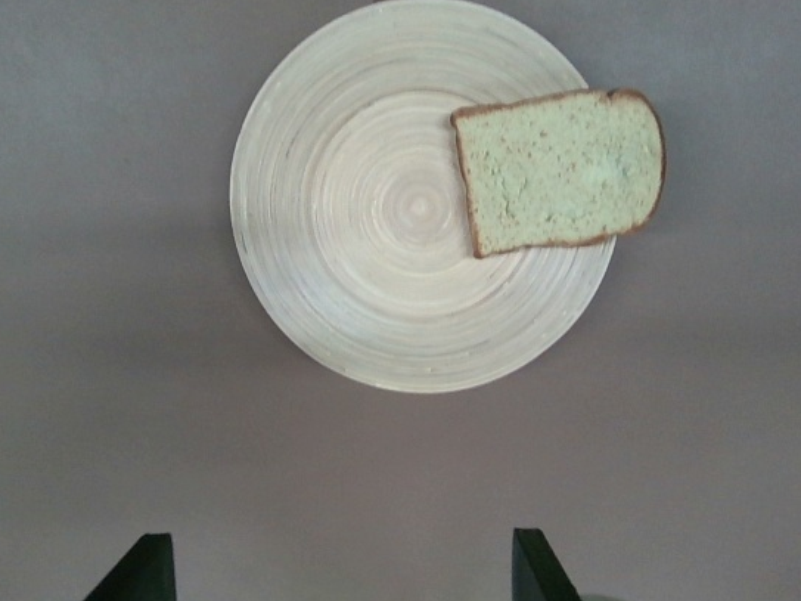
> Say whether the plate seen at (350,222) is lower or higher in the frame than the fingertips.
higher
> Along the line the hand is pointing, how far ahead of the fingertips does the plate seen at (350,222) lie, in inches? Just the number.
12.7
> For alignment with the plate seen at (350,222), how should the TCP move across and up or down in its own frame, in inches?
left 0.7 and up 4.7
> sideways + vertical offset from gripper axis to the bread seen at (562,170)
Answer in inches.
right 5.5 and up 6.0
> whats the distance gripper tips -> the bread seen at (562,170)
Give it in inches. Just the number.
13.1
